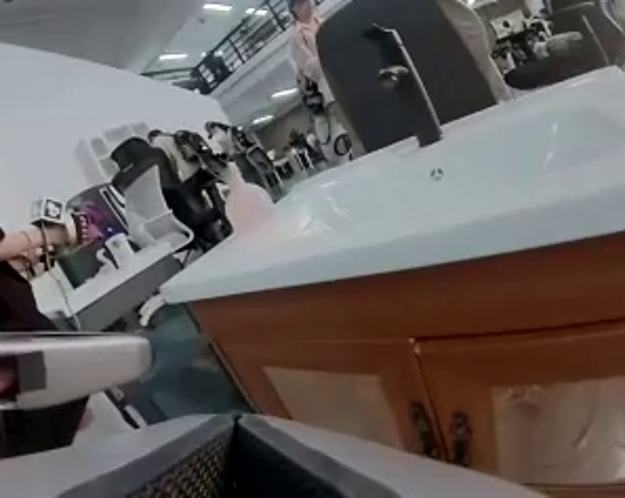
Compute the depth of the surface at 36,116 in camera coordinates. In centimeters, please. Around 253.8cm.
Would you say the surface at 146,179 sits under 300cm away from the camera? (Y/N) Y.
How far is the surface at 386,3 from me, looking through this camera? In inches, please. Around 26.9in.
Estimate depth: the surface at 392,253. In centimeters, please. Around 22.7cm.
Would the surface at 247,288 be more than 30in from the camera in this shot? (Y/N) N.
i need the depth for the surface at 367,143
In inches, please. Around 37.4in.
